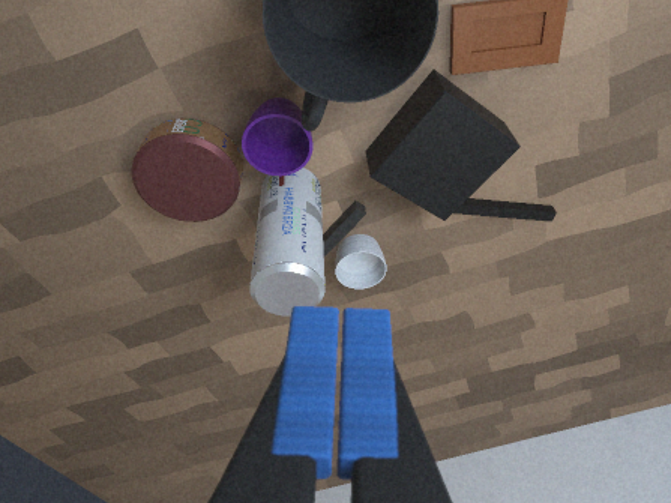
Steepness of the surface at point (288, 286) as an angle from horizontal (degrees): 0
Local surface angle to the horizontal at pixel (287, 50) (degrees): 88
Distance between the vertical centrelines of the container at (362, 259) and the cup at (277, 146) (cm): 16
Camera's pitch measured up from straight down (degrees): 41
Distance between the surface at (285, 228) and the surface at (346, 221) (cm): 11
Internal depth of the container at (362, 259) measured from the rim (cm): 2
